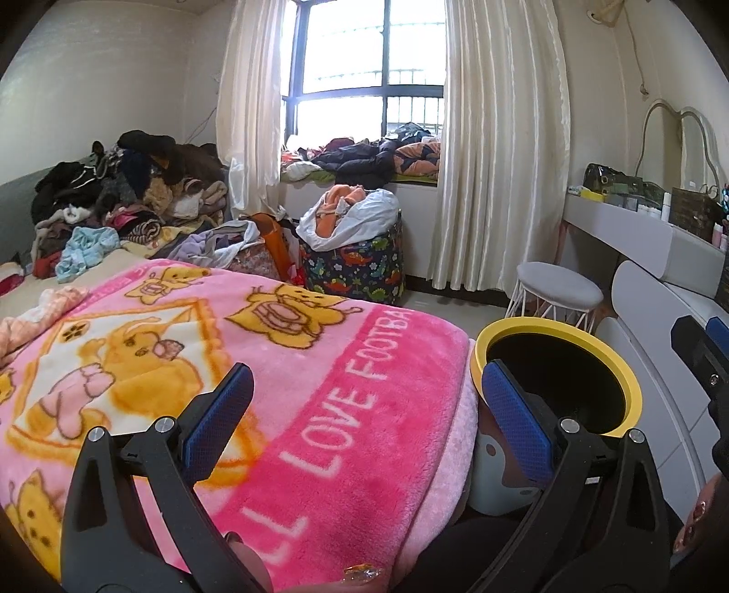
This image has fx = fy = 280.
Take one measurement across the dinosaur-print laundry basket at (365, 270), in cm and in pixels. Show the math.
Real size ≈ 49.7 cm
Opposite edges: (302, 263), (402, 259)
Size in the image = √((402 - 302)² + (263 - 259)²) = 100 px
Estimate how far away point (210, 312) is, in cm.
43.1
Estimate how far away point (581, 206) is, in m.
0.940
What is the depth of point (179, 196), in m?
1.328
